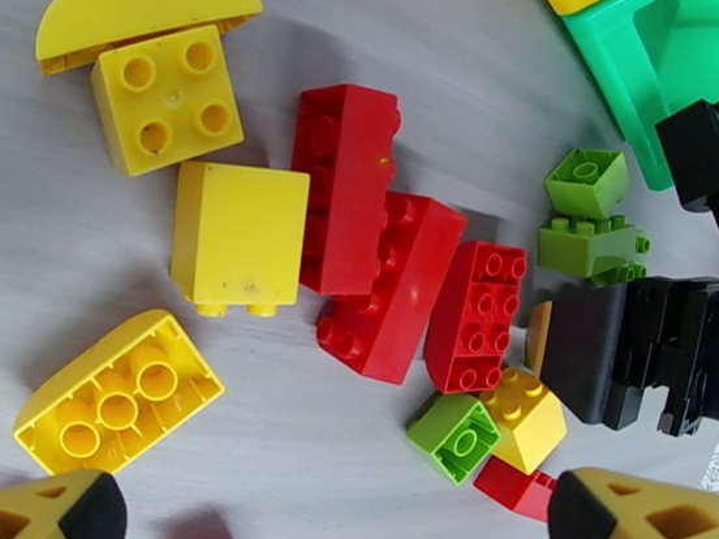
If the arm slides the yellow brick located at (524, 408) to the left in the image, does that move it toward or away from the yellow lego located at (141, 380)? Answer in JSON.
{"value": "toward"}
To get closer to the green brick located at (456, 432), which way should the gripper slide sideways in the camera's view, right or left? Answer in JSON.
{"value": "right"}
If the green brick located at (456, 432) is struck on the side facing toward the yellow lego located at (141, 380), which way does it get knocked from the camera's view, right or left? Answer in JSON.
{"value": "right"}
If a depth map placed the yellow lego located at (141, 380) at the distance where the green brick located at (456, 432) really is, would the mapped distance for the yellow lego located at (141, 380) be too low or too high? Answer in JSON.
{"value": "too high"}
Is `depth(the yellow lego located at (141, 380)) - depth(the yellow brick located at (524, 408))` positive or negative? Answer in JSON.
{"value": "negative"}
